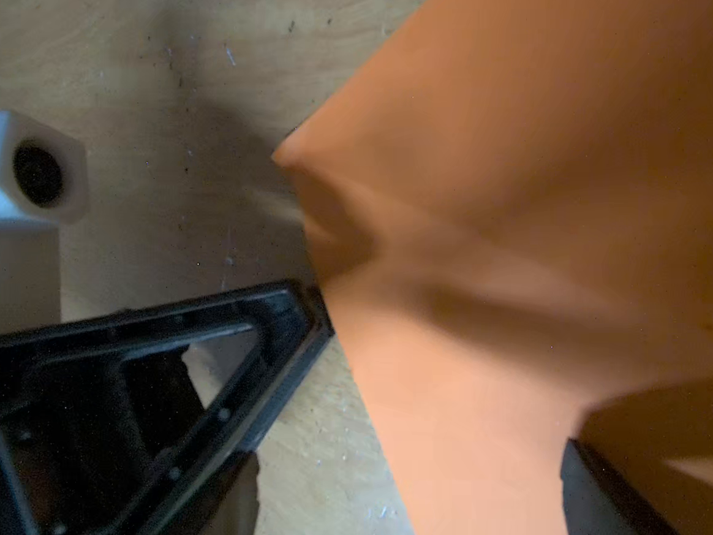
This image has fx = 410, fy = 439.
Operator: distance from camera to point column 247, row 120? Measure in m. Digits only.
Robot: 0.164
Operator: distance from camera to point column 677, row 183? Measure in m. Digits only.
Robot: 0.074
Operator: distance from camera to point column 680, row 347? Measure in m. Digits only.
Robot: 0.077
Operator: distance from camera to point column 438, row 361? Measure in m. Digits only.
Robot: 0.117
